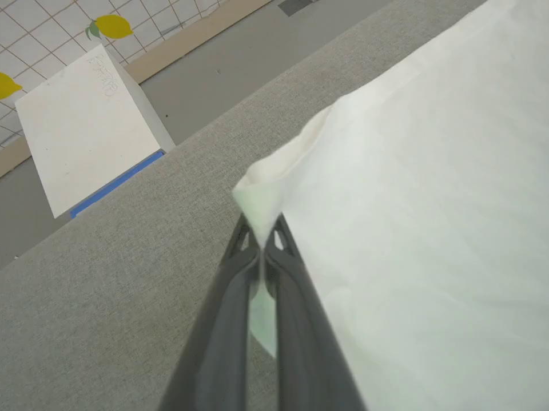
Depth-wise, the spot at (457, 188) or the white box at (87, 126): which comes first? Answer in a sentence. -> The spot at (457, 188) is closer.
Tell me the distance between the camera and the garment at (458, 229). I need it in cm. Tell me briefly. -> Roughly 17.9 cm.
Depth-wise, which is further back, the spot at (135, 53) or the spot at (166, 296)? Answer in a sentence. -> I think the spot at (135, 53).
Could you check if the grey table at (115, 297) is closer to the camera than 10 cm? -> no
Find the distance between the spot at (528, 173) and the camera. I need it in cm. Tell me briefly. -> Depth: 18.0 cm.
Tell me the distance from the viewpoint to the spot at (309, 197). I need it in cm. Answer in a sentence. -> The spot at (309, 197) sits about 18.6 cm away.
From this vantage point, how far off is the spot at (323, 265), in cm? Tell me briefly. -> Somewhere near 17.5 cm.
How far is the garment at (458, 229) located from the spot at (166, 296), in cm? Tell me briefly. -> About 19.1 cm apart.
